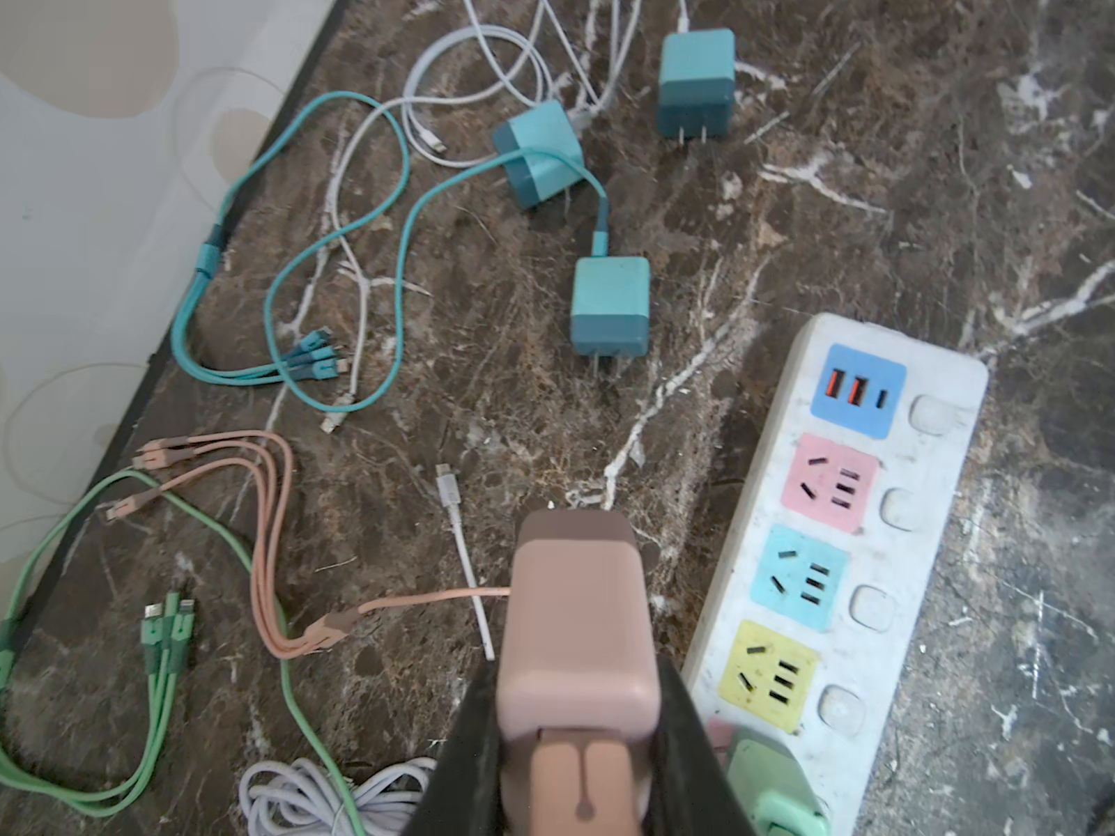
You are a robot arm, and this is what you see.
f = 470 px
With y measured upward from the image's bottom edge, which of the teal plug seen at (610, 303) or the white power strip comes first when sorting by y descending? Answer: the teal plug
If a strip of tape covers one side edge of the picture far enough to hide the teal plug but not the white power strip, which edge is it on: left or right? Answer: left
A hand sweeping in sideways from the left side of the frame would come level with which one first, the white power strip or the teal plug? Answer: the teal plug
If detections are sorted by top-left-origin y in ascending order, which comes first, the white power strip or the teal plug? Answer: the teal plug
